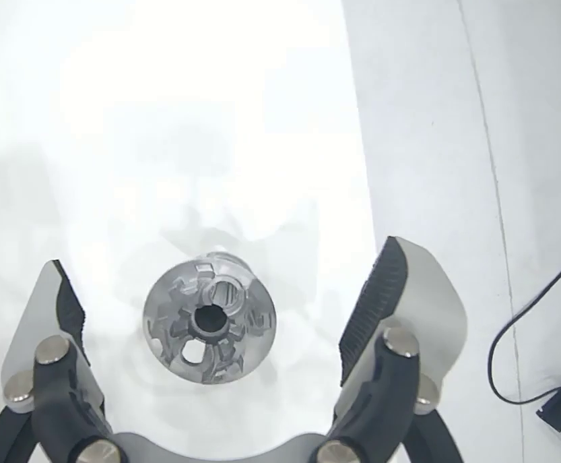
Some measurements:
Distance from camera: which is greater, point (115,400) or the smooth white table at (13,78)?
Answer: Probably point (115,400).
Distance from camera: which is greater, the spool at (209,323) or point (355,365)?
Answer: Probably the spool at (209,323).
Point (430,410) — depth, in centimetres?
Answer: The depth is 8.4 centimetres.
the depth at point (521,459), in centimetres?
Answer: Its depth is about 91.6 centimetres.
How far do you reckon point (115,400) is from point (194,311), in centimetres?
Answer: I'd say 12.1 centimetres.
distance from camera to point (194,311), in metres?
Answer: About 0.130 metres.
